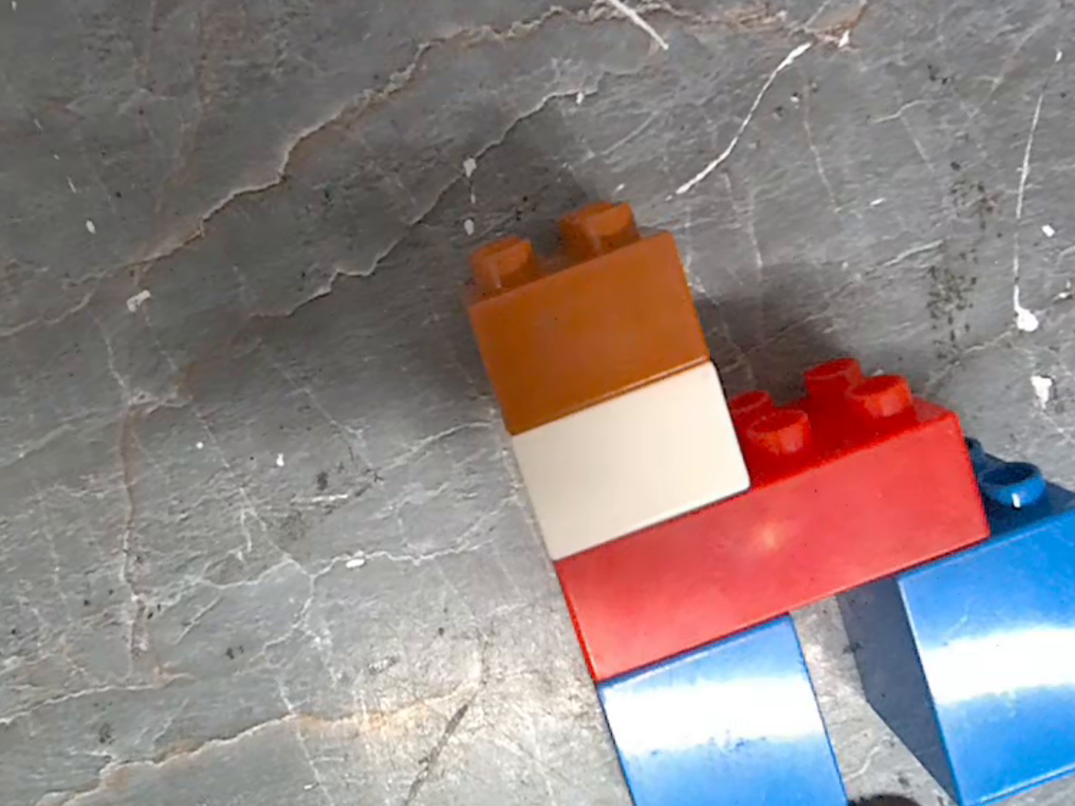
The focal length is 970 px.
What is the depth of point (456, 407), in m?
0.17
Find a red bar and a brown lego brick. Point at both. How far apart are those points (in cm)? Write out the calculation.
Red bar: pixel (864, 499), depth ≈ 14.3 cm
Brown lego brick: pixel (587, 319), depth ≈ 13.9 cm
Gap across the image ≈ 4.8 cm
Depth gap = 14.3 - 13.9 = 0.4 cm
Total distance = √(gap across the image² + depth gap²) = √(4.8² + 0.4²) = 4.8 cm
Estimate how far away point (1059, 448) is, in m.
0.17
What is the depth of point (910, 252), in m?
0.17
